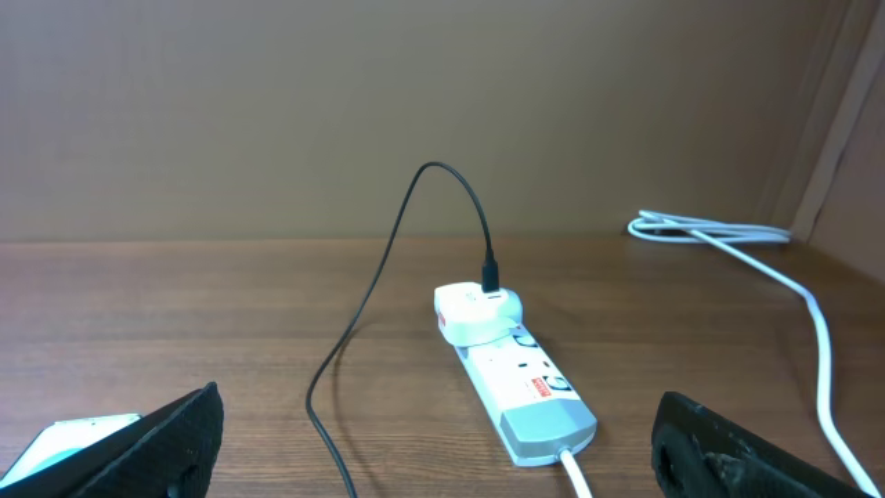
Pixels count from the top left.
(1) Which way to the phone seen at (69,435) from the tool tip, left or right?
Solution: left
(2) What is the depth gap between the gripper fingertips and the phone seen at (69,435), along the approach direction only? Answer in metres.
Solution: 0.154
